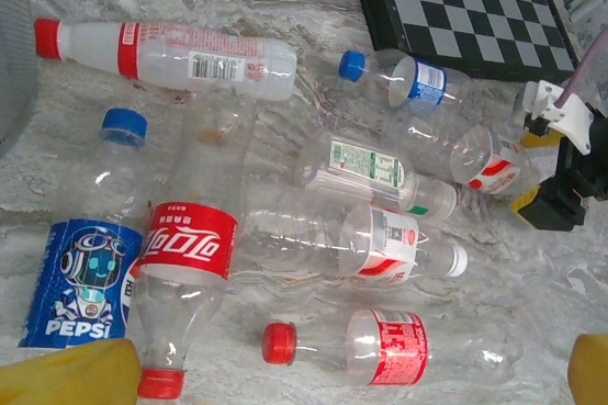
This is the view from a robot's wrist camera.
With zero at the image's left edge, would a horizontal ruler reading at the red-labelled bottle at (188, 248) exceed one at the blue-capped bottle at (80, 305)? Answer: yes
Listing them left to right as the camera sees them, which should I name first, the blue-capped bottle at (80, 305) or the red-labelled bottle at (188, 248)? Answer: the blue-capped bottle
